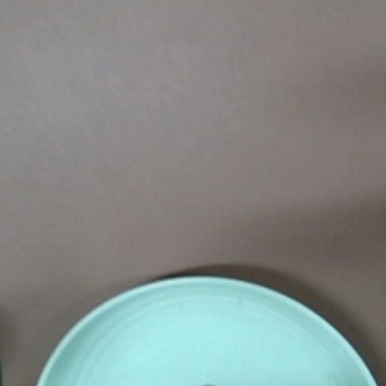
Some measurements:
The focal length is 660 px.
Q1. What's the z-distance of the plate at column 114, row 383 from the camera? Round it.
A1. 39 cm

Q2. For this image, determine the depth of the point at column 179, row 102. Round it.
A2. 36 cm

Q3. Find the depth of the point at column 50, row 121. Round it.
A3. 37 cm

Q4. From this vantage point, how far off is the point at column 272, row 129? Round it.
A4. 35 cm

